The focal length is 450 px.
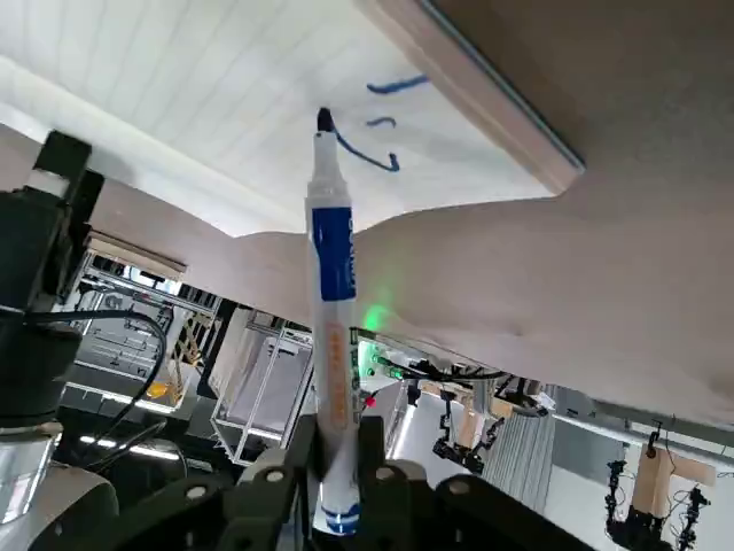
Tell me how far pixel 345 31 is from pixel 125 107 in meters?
0.115

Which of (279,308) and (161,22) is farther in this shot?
(279,308)

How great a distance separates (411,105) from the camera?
0.368 ft

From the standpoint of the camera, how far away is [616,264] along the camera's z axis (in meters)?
0.193

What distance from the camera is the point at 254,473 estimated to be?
0.110 meters

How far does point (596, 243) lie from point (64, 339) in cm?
30.5

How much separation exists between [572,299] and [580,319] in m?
0.041

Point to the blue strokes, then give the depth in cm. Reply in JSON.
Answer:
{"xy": [397, 86], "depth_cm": 10.7}

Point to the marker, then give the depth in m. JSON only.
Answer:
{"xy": [333, 253], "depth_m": 0.124}

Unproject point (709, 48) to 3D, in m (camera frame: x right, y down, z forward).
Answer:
(0.064, -0.043, 0.082)

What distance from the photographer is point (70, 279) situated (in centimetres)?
30.1

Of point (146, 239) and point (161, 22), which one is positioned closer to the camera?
point (161, 22)

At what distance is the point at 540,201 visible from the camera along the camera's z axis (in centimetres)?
16.1

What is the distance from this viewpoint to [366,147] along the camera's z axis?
5.50 inches

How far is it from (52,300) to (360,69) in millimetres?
278

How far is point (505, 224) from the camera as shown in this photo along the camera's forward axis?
0.189m

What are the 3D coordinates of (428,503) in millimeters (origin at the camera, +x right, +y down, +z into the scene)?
(14, 53, 104)

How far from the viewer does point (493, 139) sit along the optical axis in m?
0.117
